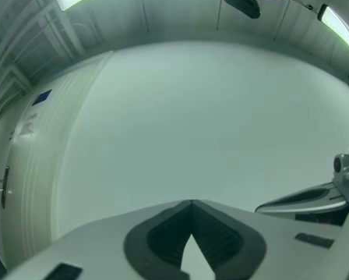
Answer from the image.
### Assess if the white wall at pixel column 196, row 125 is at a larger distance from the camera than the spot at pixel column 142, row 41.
no

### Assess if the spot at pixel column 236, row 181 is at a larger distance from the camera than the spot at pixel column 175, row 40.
no

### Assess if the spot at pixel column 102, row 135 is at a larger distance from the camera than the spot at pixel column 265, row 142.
yes

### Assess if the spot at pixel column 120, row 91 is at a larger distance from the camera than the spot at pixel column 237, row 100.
yes

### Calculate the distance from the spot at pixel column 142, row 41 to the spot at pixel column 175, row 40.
26.4 cm

